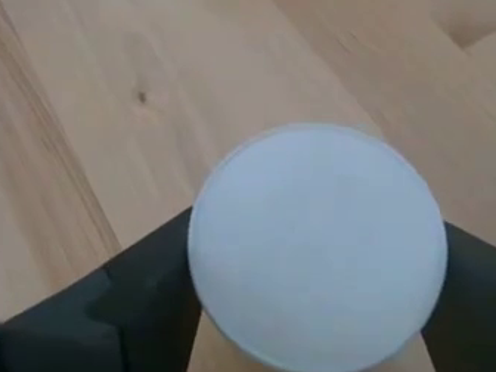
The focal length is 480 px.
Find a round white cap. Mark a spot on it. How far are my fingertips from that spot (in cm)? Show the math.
Where the fingertips would meet: at (306, 237), depth ≈ 10.9 cm
Round white cap: at (316, 238), depth ≈ 8.0 cm
Forward = object depth - fingertip depth = 8.0 - 10.9 = -2.9 cm
Right of the fingertips ≈ -0.1 cm
Down from the fingertips ≈ -0.5 cm
Straight-line distance = sqrt(forward^2 + right^2 + down^2) = sqrt((-2.9)^2 + (-0.1)^2 + (-0.5)^2) = 2.9 cm
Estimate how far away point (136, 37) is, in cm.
18.7
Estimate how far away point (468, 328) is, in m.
0.079
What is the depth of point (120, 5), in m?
0.195
